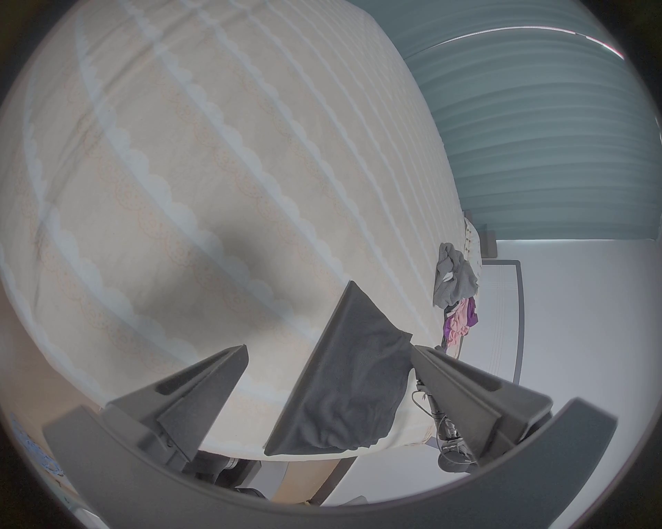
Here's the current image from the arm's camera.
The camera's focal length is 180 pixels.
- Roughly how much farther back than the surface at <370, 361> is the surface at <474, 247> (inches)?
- It's 30.4 in farther away.
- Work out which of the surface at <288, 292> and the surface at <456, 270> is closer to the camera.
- The surface at <288, 292>.
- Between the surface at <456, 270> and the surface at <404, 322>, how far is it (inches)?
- ~12.9 in
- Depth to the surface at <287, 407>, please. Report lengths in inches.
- The camera is 6.4 in from the surface at <287, 407>.
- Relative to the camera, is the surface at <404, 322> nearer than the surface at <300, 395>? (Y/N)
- N.
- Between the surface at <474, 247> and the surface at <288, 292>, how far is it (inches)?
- Straight line: 52.8 in.
